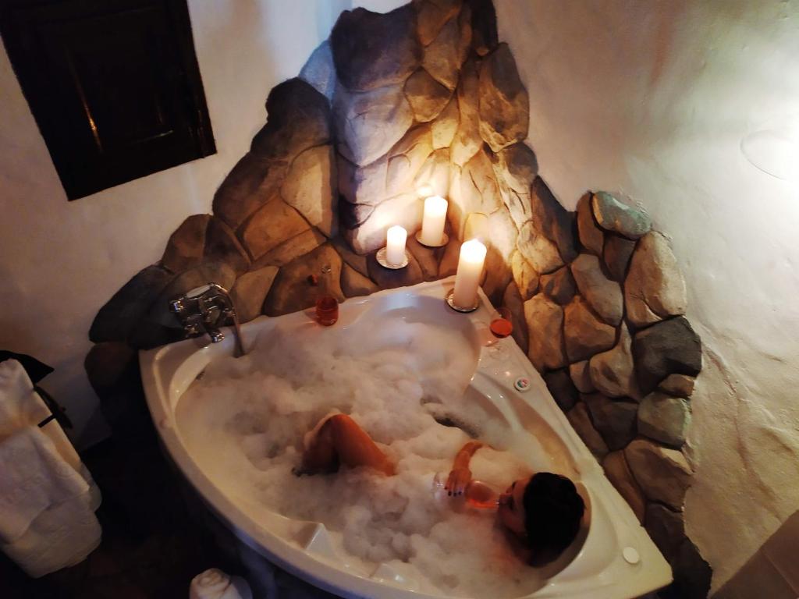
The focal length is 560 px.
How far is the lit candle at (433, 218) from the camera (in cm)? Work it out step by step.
Endpoints: (437, 195), (431, 247)
Physical size ≈ 20.0 cm
Size in the image = √((437 - 431)² + (247 - 195)²) = 52 px
Depth = focal length × physical size / size in the image = 560 × 20.0 / 52 = 215.4 cm
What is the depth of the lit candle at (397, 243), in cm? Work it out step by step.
Endpoints: (397, 224), (395, 267)
Physical size ≈ 16.2 cm
Size in the image = √((397 - 395)² + (267 - 224)²) = 43 px
Depth = focal length × physical size / size in the image = 560 × 16.2 / 43 = 211.0 cm
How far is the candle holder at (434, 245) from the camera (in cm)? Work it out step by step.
Endpoints: (415, 238), (448, 241)
Physical size ≈ 13.4 cm
Size in the image = √((448 - 415)² + (241 - 238)²) = 33 px
Depth = focal length × physical size / size in the image = 560 × 13.4 / 33 = 227.4 cm
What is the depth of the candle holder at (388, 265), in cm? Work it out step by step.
Endpoints: (375, 256), (409, 262)
Physical size ≈ 13.1 cm
Size in the image = √((409 - 375)² + (262 - 256)²) = 35 px
Depth = focal length × physical size / size in the image = 560 × 13.1 / 35 = 209.6 cm
